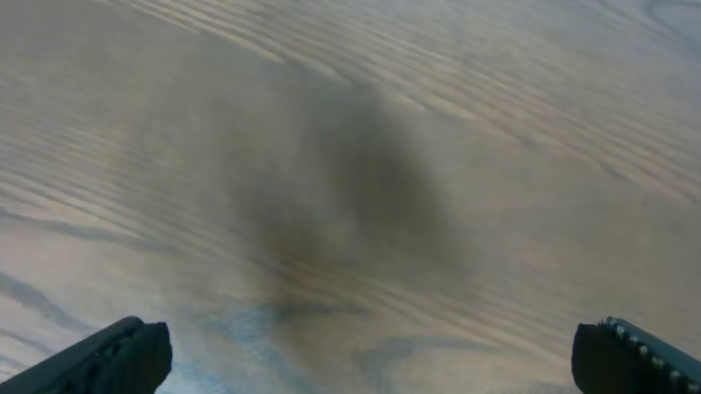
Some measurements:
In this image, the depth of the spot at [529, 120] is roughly 16.6 inches.
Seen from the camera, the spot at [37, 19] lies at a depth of 15.1 inches.
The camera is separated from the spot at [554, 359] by 13.6 inches.
